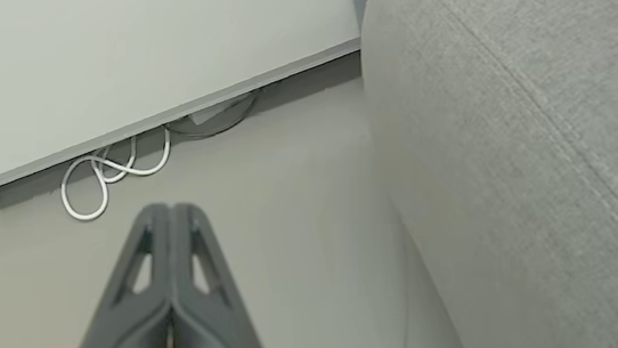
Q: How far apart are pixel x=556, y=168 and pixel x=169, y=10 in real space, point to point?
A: Approximately 22.8 inches.
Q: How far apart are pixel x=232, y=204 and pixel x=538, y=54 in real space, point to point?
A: Approximately 20.5 inches.
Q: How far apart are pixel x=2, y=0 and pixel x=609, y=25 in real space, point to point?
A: Approximately 25.4 inches.
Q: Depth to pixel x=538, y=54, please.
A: Looks like 11.7 inches.
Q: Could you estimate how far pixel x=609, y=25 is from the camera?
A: Looks like 11.2 inches.
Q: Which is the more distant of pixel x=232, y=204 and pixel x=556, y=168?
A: pixel x=232, y=204
